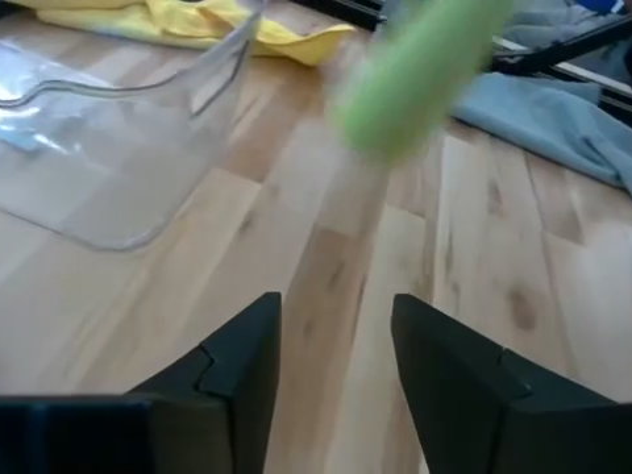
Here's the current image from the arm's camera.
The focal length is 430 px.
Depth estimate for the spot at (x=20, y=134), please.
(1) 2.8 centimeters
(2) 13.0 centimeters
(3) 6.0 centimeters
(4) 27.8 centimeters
(4) 27.8 centimeters

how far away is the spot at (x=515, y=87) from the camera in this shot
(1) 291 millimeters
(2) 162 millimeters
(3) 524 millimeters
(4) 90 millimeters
(3) 524 millimeters

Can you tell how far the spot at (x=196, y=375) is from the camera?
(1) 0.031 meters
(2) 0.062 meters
(2) 0.062 meters

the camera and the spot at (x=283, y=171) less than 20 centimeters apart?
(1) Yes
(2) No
(2) No

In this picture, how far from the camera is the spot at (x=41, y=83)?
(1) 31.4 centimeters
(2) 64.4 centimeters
(1) 31.4 centimeters

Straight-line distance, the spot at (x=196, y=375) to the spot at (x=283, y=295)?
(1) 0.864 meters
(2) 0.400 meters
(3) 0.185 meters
(3) 0.185 meters

